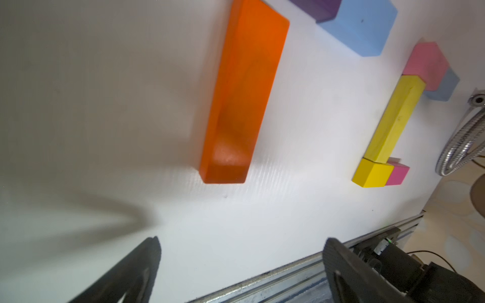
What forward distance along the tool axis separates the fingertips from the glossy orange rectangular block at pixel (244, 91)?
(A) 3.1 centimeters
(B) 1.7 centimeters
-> A
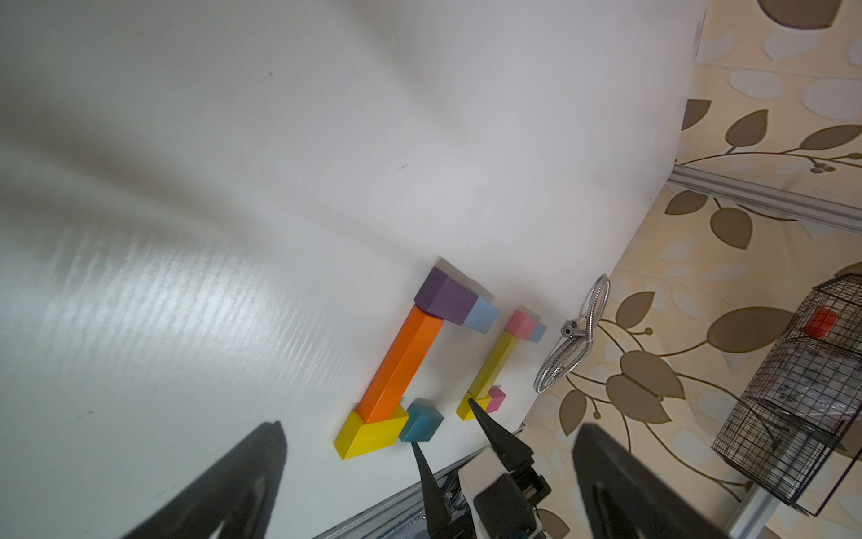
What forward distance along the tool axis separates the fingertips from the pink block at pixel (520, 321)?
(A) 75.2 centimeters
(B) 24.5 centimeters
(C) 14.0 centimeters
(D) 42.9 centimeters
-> B
